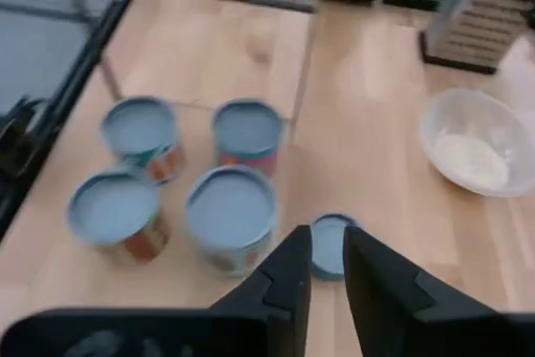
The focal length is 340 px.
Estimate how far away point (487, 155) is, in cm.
44.6
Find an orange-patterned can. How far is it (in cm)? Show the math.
Pixel: (115, 215)
Edge pixels: (103, 248), (145, 175)
Size in pixels = √((145 − 103)² + (248 − 175)²) = 84 px
Physical size ≈ 6.1 cm
Depth = focal length × physical size / size in pixels = 340 × 6.1 / 84 = 24.7 cm
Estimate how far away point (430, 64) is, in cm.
54.8
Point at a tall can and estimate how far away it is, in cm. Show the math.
Pixel: (138, 127)
Edge pixels: (110, 149), (178, 132)
Size in pixels = √((178 − 110)² + (149 − 132)²) = 70 px
Physical size ≈ 5.6 cm
Depth = focal length × physical size / size in pixels = 340 × 5.6 / 70 = 27.2 cm
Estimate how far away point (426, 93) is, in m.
0.512
